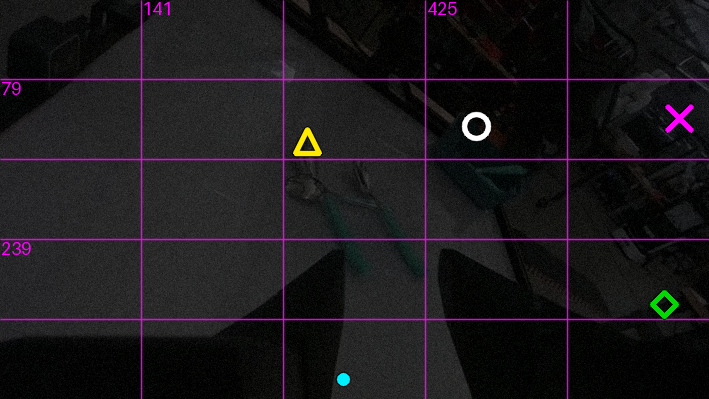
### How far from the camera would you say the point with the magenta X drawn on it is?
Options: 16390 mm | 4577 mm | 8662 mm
4577 mm

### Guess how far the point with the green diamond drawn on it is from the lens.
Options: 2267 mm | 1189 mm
2267 mm

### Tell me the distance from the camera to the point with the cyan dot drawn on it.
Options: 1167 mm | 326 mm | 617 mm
326 mm

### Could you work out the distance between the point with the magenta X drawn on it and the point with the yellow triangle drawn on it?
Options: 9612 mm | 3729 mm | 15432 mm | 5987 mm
5987 mm

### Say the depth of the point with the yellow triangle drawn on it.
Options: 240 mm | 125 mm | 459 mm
459 mm

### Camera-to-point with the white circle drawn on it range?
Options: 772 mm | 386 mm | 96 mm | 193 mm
772 mm

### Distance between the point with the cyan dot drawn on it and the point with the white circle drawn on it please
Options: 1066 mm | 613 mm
613 mm

